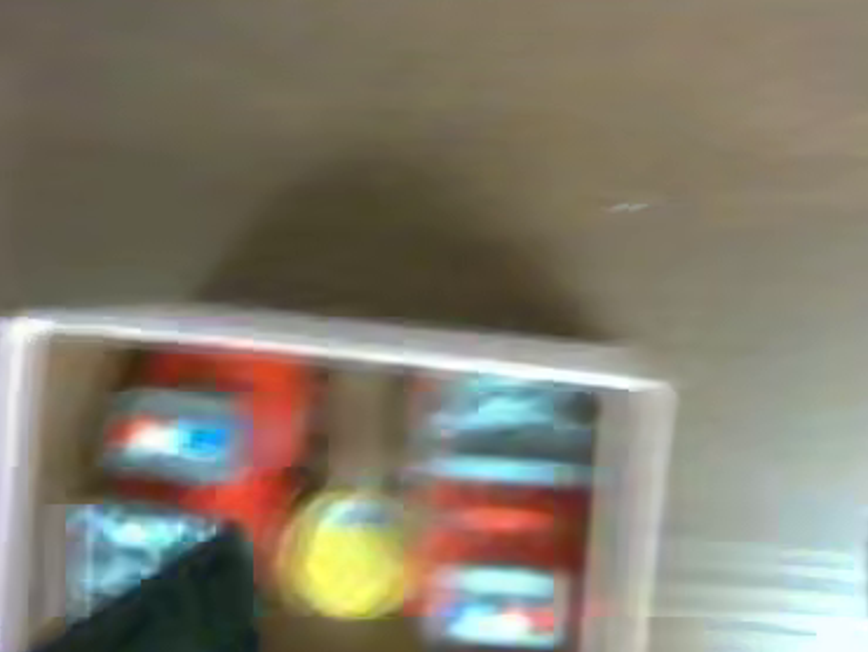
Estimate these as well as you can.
jaw tips to the container seen at (x=50, y=355) forward along the gripper's axis ... 5in
required lateral move for the container seen at (x=50, y=355) ... left
